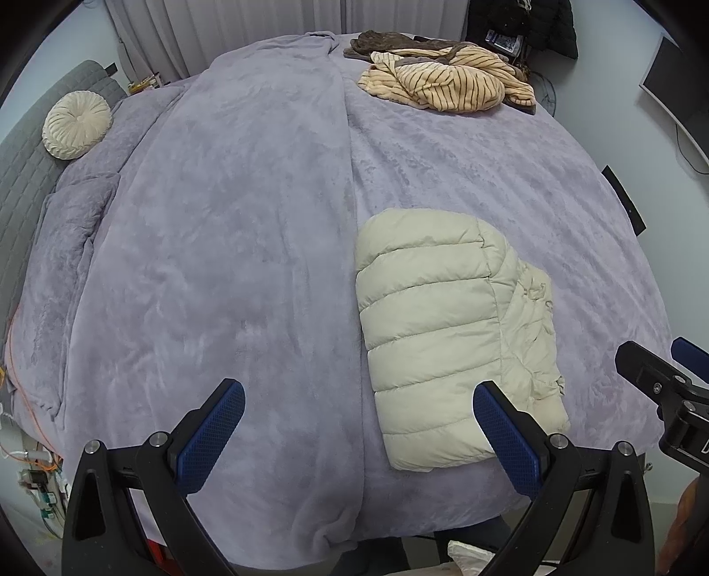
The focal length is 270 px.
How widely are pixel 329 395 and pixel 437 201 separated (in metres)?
0.35

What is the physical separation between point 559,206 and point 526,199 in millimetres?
93

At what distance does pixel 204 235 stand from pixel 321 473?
16.46 inches

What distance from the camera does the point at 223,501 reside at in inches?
10.56

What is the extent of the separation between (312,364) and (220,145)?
543mm

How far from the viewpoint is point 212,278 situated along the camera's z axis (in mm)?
387

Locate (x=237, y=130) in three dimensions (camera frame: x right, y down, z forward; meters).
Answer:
(-0.288, -0.416, 0.519)

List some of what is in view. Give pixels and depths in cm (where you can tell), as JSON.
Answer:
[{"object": "cream quilted puffer jacket", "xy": [448, 328], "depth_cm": 25.3}, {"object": "purple-covered bed", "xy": [231, 248], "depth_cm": 40.8}, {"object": "round cream cushion", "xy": [76, 124]}]

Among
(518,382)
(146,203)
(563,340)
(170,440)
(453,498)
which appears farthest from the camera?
(146,203)

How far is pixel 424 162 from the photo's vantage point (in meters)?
0.47

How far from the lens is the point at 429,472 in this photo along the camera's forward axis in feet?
0.94

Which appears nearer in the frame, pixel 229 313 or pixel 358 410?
pixel 358 410

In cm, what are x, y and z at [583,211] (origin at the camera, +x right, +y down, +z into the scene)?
(51.3, -20.6, 43.4)

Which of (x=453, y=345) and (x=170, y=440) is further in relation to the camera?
(x=453, y=345)

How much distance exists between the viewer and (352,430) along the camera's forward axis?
309 millimetres

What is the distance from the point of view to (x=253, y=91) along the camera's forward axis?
1.928 feet

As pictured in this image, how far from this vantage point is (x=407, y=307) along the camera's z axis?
262mm

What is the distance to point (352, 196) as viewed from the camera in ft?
1.43
